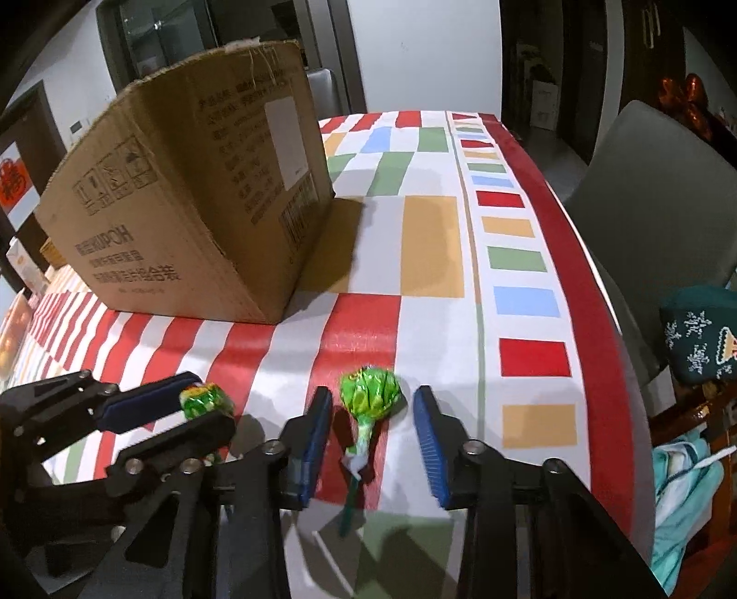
The camera's distance to the spot at pixel (462, 95) comes out to 877 millimetres.
Of the pair the spot at pixel (547, 278) and the spot at pixel (415, 374), the one farther out is the spot at pixel (547, 278).
Along the optical axis, the spot at pixel (406, 337) is offset behind the spot at pixel (163, 387) by 48 millimetres.
Looking through the camera, the spot at pixel (379, 415) is about 114 millimetres away.
From the viewpoint of this photo, the spot at pixel (157, 471) is 66 millimetres away.
The direct distance between the spot at pixel (406, 337) and the spot at pixel (163, 387) works out to 125 millimetres.
